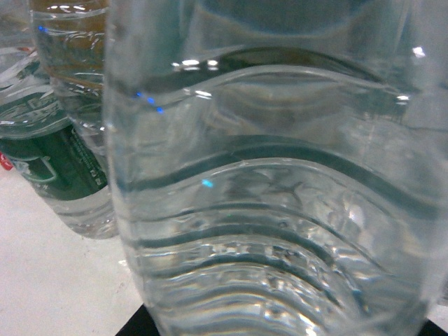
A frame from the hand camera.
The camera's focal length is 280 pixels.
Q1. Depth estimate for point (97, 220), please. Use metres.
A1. 0.21

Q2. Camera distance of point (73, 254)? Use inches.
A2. 9

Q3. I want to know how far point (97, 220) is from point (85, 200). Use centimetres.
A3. 3

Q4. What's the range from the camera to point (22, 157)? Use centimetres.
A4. 15

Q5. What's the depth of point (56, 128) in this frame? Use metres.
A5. 0.14

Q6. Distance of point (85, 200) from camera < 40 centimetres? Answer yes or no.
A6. yes

